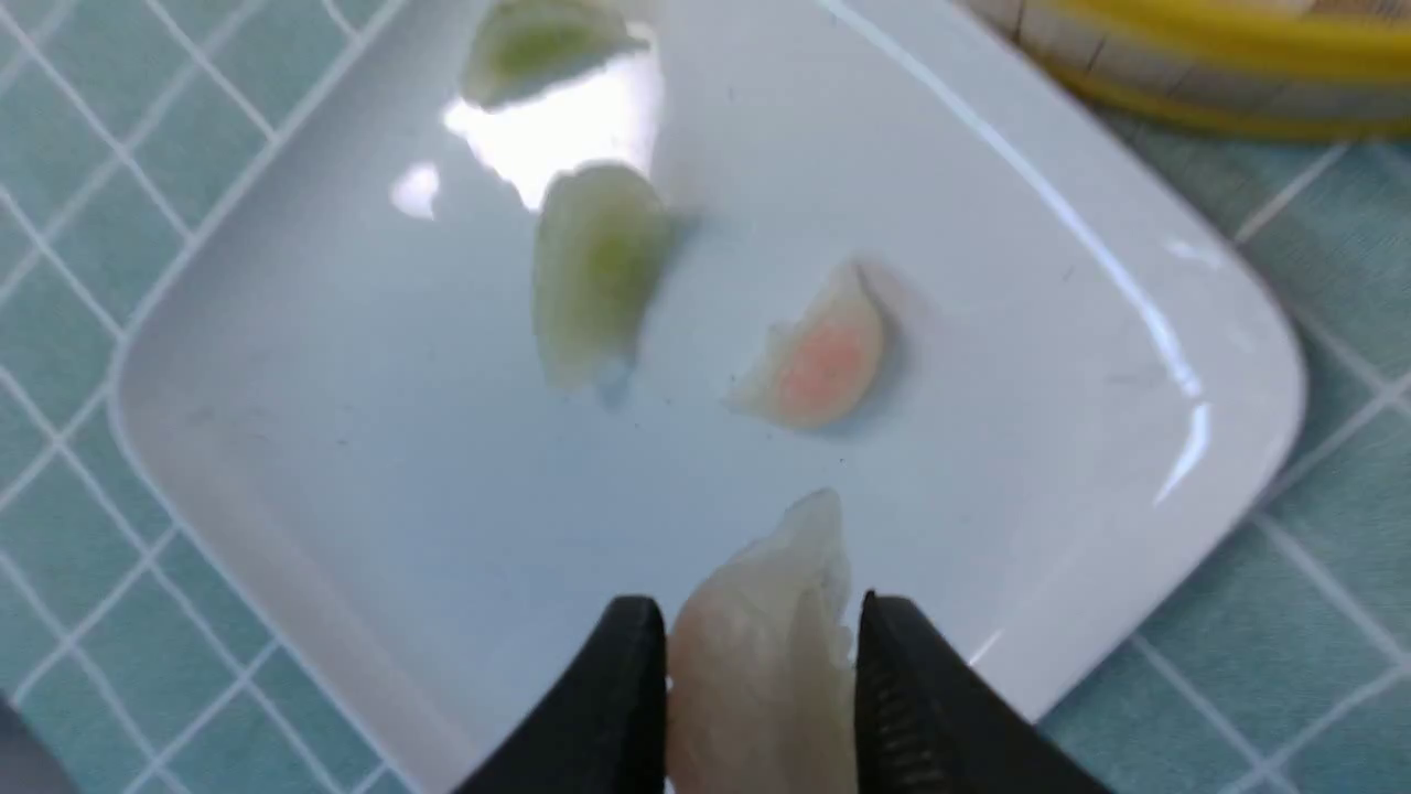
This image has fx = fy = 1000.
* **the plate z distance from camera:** 30 cm
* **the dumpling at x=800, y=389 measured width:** 3 cm
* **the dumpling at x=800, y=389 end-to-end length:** 4 cm
